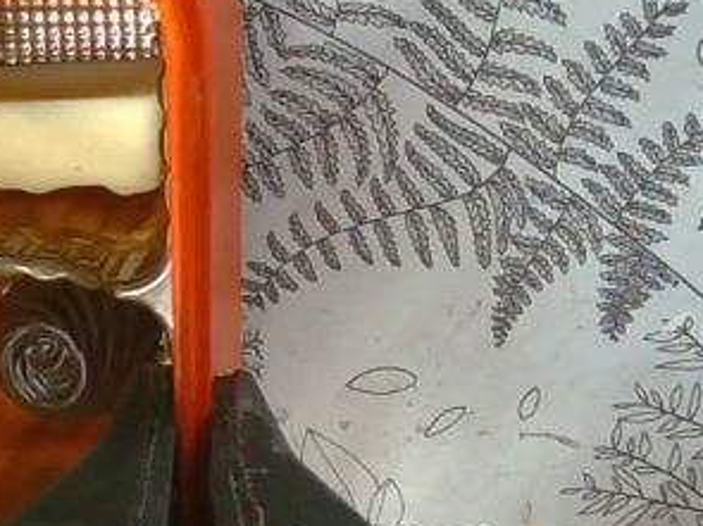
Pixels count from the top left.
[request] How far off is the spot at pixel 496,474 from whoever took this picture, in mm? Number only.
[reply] 194
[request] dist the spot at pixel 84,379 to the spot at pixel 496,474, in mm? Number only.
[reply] 79
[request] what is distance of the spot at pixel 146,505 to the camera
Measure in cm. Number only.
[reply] 9.0
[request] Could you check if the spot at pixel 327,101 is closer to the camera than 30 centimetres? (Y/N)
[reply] Y
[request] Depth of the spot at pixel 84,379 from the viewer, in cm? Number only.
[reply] 15.7
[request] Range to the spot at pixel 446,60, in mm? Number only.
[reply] 181
